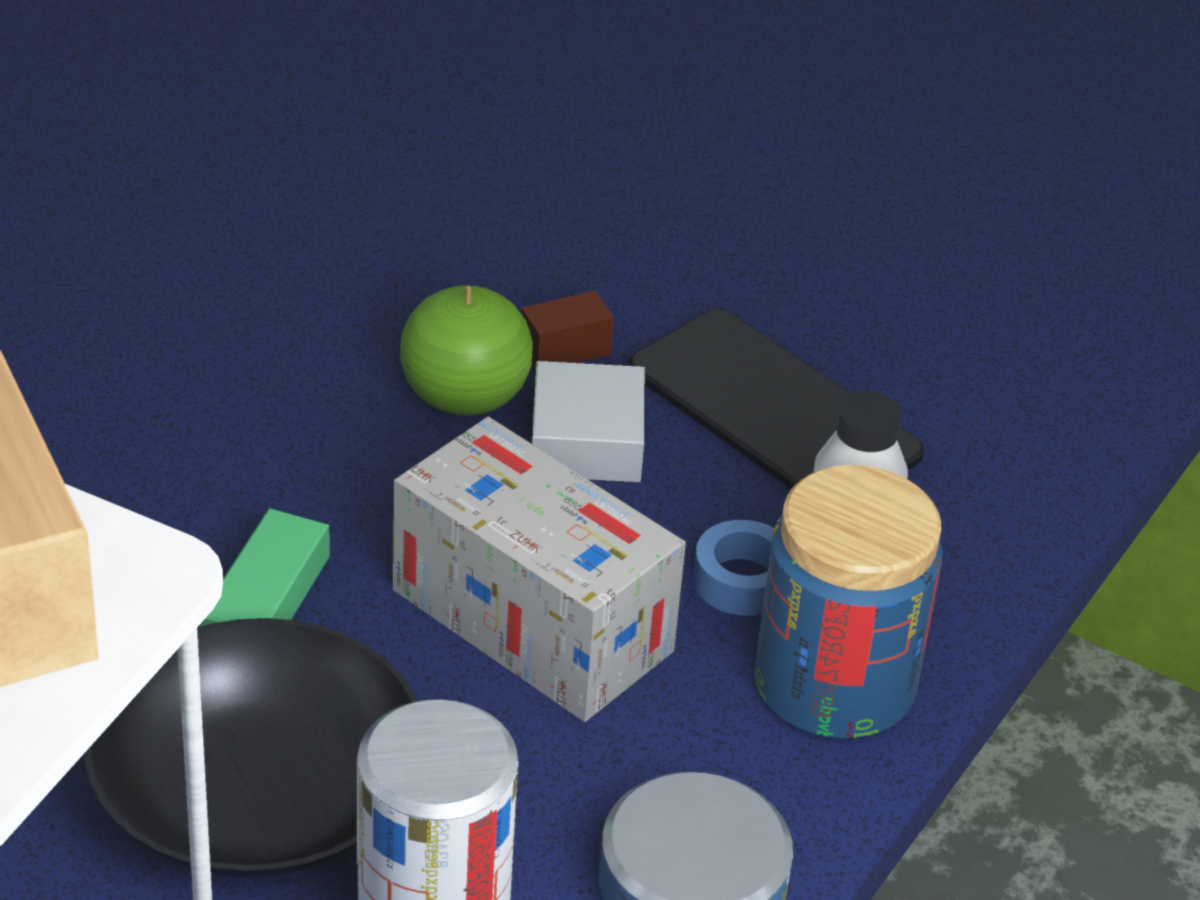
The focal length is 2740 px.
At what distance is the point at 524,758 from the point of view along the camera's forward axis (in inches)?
50.90

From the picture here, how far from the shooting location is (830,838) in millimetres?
1267

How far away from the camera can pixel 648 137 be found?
1.680 meters

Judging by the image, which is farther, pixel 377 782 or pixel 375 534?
pixel 375 534

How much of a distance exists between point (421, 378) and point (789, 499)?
258 millimetres

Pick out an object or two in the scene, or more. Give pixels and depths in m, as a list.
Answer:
- box [537,566]: 1.282 m
- phone [750,393]: 1.490 m

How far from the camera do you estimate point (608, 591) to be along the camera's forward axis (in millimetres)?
1272

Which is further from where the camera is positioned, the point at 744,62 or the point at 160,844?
the point at 744,62

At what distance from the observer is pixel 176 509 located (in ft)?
4.617

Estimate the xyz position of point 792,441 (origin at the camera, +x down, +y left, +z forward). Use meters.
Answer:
(-0.005, -0.103, 1.462)

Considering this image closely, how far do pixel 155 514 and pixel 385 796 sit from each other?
0.340 metres

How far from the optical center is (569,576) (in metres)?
1.278

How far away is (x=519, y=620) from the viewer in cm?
130.7

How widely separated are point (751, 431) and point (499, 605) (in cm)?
21.8

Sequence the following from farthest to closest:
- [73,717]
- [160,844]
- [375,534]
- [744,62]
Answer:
[744,62] > [375,534] > [160,844] > [73,717]

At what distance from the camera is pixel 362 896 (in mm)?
1171

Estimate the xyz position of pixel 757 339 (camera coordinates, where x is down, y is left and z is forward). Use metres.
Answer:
(-0.061, -0.088, 1.526)

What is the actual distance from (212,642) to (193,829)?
287 millimetres
